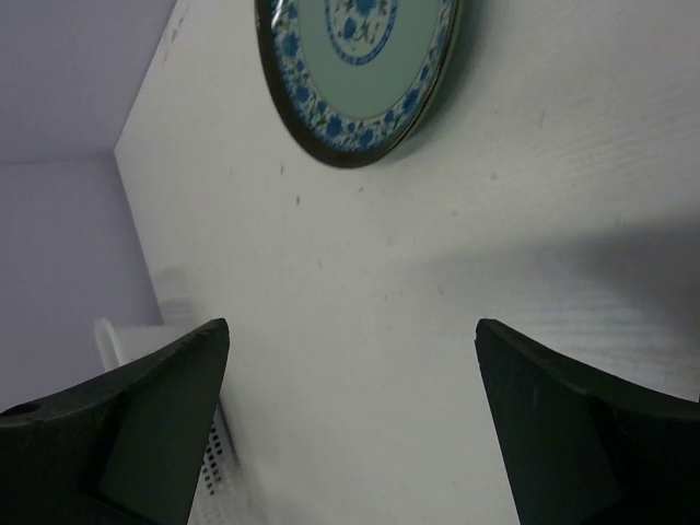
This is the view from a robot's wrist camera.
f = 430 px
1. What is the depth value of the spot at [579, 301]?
16.2 cm.
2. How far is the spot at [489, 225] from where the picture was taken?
18.6 cm.
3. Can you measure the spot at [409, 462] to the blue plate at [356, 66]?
23.6 cm.
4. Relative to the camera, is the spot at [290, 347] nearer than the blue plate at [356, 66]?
No.
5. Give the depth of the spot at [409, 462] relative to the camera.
27.1 cm.
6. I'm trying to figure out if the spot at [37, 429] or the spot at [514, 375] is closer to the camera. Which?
The spot at [37, 429].
